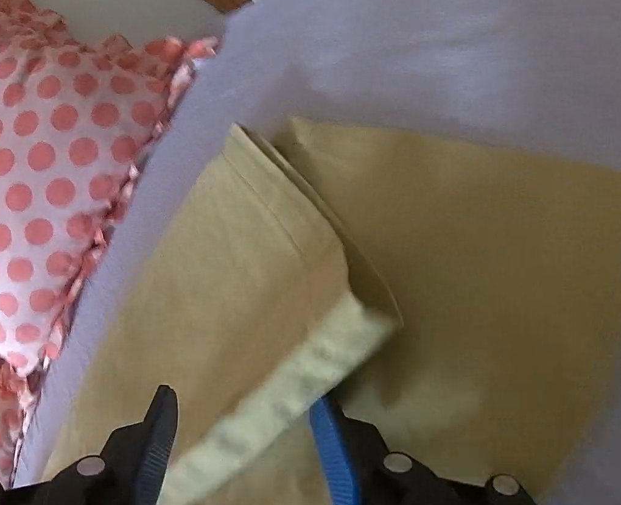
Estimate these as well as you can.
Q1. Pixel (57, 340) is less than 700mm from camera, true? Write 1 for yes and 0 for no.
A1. 1

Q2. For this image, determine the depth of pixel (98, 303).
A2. 257mm.

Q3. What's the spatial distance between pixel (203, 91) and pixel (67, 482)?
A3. 307mm.

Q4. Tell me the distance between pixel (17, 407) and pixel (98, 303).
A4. 228mm.

